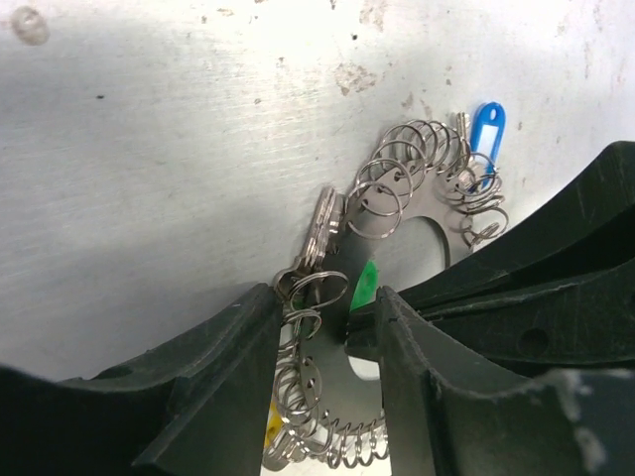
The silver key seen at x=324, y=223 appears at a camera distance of 16 cm.
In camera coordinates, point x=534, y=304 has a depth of 12 cm.
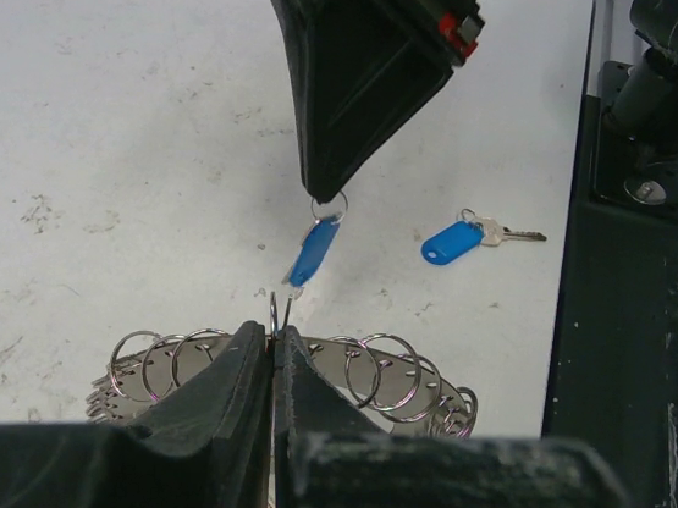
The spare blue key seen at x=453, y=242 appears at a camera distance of 37 cm.
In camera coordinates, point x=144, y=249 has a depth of 34 cm.
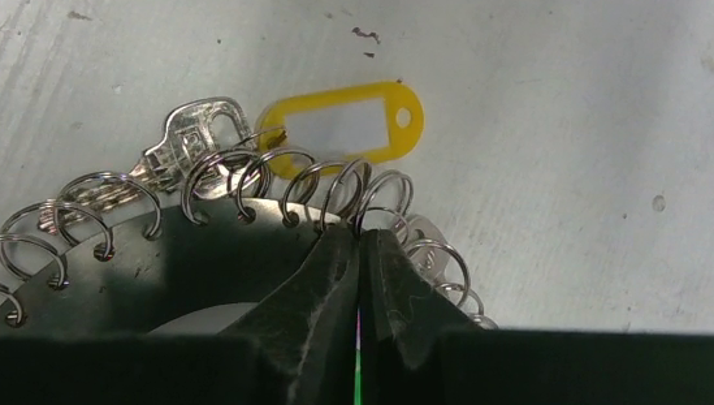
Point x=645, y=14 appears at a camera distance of 20 cm.
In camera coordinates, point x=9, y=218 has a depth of 13 cm.
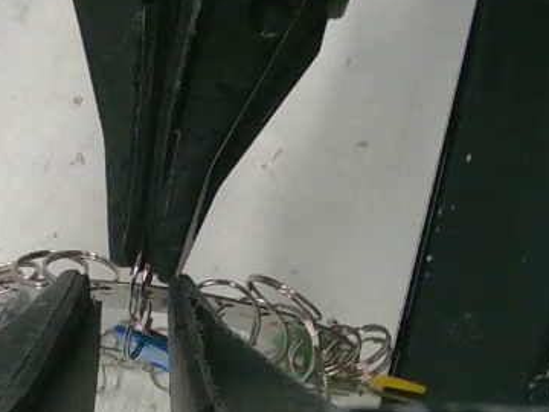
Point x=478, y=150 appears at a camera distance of 35 cm.
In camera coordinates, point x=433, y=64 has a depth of 37 cm.
